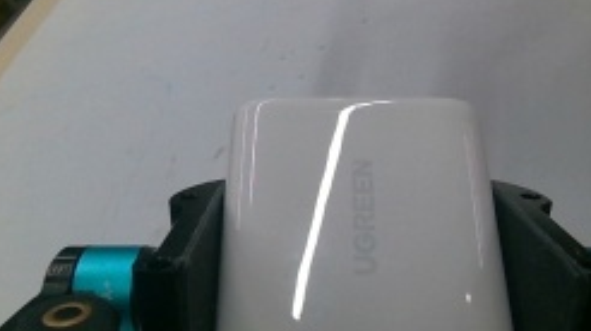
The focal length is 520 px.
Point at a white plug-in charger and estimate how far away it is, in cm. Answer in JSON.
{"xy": [366, 303], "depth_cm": 8.8}
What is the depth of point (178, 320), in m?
0.075
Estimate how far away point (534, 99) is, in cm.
25.4
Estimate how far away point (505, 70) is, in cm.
27.1
